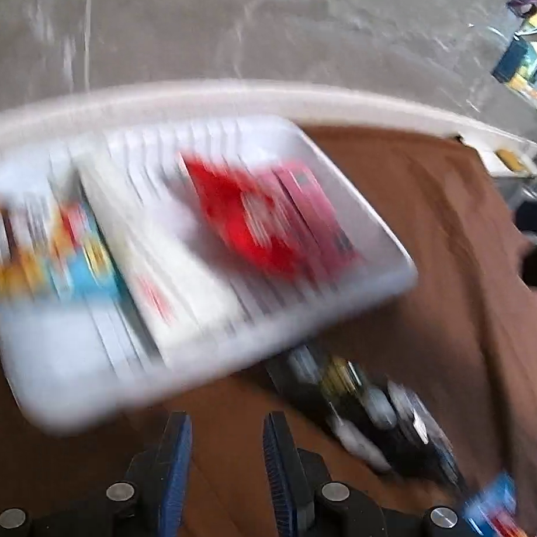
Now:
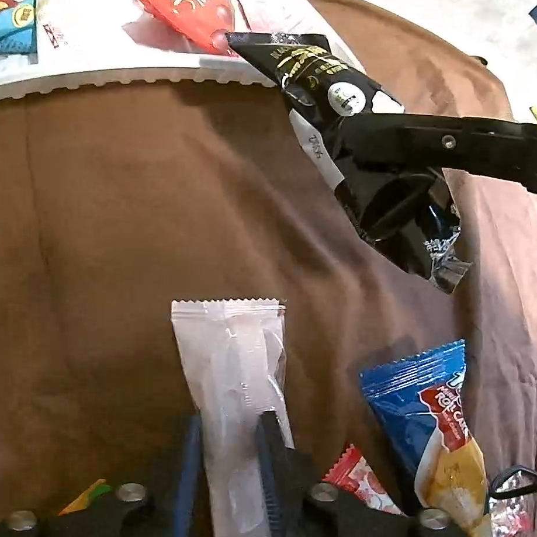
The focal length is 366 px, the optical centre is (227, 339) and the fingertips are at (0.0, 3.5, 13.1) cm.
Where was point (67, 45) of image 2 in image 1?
[177, 319]
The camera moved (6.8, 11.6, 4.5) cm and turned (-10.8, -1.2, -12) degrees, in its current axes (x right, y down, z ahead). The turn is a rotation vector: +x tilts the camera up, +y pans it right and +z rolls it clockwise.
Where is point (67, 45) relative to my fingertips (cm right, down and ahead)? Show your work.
In image 1: (177, 319)
Lens distortion: too large to triangulate
Depth by eye ≈ 15.8 cm
Right of the camera ≈ -10.1 cm
Down from the camera ≈ -18.5 cm
Offset = (right, down, depth) - fingertips = (-10.1, -18.5, 15.8) - (0.0, 3.5, 13.1) = (-10.1, -22.0, 2.7) cm
Between the fingers? no
